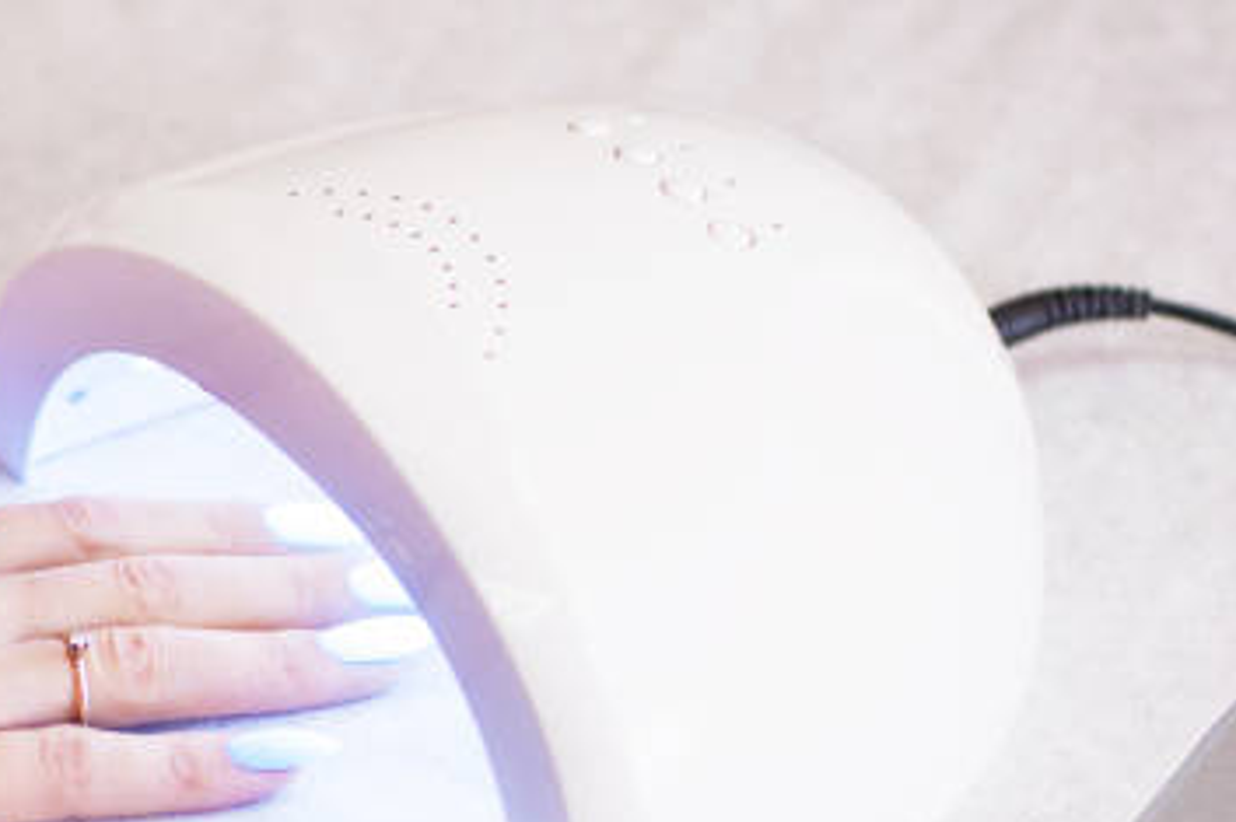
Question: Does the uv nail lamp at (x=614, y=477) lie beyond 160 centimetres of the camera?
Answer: No

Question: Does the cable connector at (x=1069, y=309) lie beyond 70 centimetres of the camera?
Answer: Yes

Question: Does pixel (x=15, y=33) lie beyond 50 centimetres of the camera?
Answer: Yes

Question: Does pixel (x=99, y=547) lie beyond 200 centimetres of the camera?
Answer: No

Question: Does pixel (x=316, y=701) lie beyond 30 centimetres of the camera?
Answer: Yes

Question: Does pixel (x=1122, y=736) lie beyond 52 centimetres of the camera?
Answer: Yes

